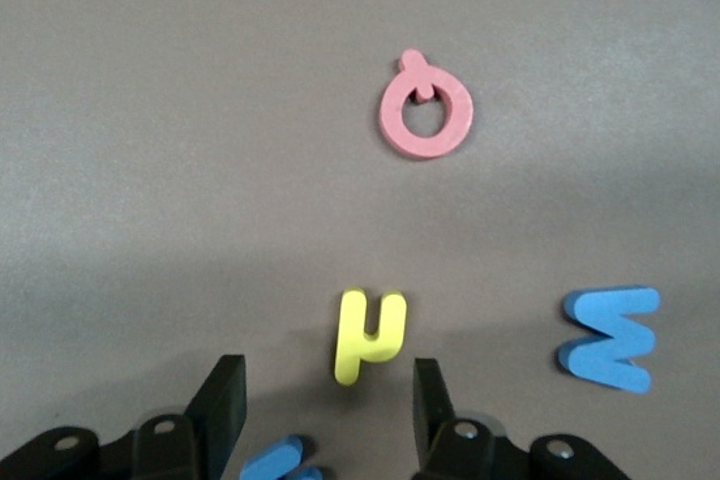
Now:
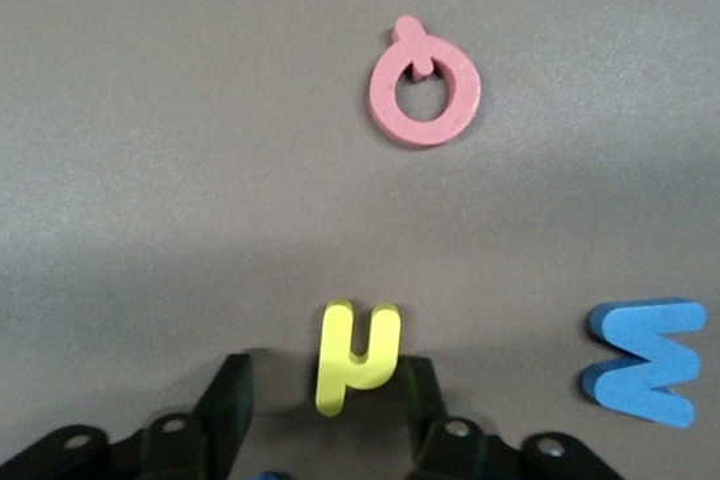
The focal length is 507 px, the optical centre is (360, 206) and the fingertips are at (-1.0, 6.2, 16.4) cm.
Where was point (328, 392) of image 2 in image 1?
[345, 365]
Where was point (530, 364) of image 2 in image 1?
[514, 341]
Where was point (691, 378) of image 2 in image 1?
[648, 352]
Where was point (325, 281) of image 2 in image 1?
[342, 271]
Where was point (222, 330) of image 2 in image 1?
[253, 314]
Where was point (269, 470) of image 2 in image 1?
[293, 432]
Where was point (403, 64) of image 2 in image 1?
[408, 90]
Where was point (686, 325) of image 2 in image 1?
[644, 307]
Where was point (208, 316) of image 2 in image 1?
[242, 302]
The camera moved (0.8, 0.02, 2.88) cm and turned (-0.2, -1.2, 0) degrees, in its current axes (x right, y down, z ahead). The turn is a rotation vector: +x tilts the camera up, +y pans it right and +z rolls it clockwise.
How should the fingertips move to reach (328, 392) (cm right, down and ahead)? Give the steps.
Same point in image 1: (345, 365)
Lens distortion: small
Without the rotation = (345, 365) rotated by (0.2, 1.2, 0) degrees = (356, 363)
Parallax in y = 363 − 392 = -29 px
Pixels from centre = 363 − 206 = 157 px
Depth = (focal length × move down − pixels from centre × move ahead) / parallax = (507 × 0.02 − 157 × 2.88) / (-29) = (10.14 − 452.16) / (-29) = -442.02 / (-29) = 15.2 cm
Right of the camera = (x − centre x) × depth / focal length = (328 − 360) × 15.2 / 507 = -1.0 cm
Down from the camera = (y − centre y) × depth / focal length = (392 − 206) × 15.2 / 507 = 5.6 cm
Offset = (right, down, depth) − fingertips = (-1.0, 5.6, 15.2) − (-1.0, 6.2, 16.4) = (0.0, -0.6, -1.2) cm
Between the fingers? yes
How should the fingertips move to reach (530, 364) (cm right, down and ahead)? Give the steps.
Same point in image 1: (514, 341)
Lens distortion: small
Without the rotation = (514, 341) rotated by (0.2, 1.2, 0) degrees = (526, 340)
Parallax in y = 340 − 364 = -24 px
Pixels from centre = 340 − 206 = 134 px
Depth = (focal length × move down − pixels from centre × move ahead) / parallax = (507 × 0.02 − 134 × 2.88) / (-24) = (10.14 − 385.92) / (-24) = -375.78 / (-24) = 15.7 cm
Right of the camera = (x − centre x) × depth / focal length = (530 − 360) × 15.7 / 507 = 5.3 cm
Down from the camera = (y − centre y) × depth / focal length = (364 − 206) × 15.7 / 507 = 4.9 cm
Offset = (right, down, depth) − fingertips = (5.3, 4.9, 15.7) − (-1.0, 6.2, 16.4) = (6.3, -1.3, -0.7) cm
Between the fingers? no
